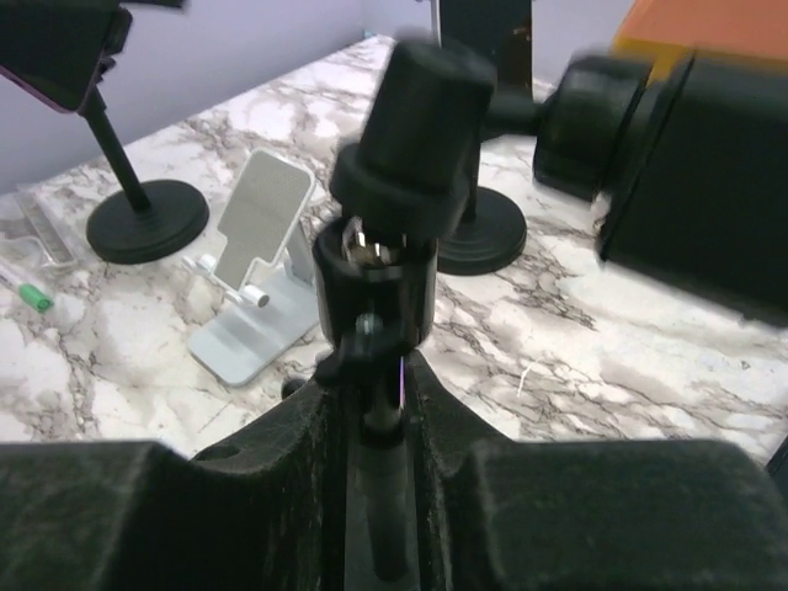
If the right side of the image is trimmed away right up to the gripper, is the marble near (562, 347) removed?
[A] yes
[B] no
A
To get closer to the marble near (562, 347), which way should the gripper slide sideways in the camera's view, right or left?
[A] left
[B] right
B
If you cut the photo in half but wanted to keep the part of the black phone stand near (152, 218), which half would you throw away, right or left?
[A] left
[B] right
B
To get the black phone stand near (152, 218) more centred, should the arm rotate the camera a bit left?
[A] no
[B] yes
B
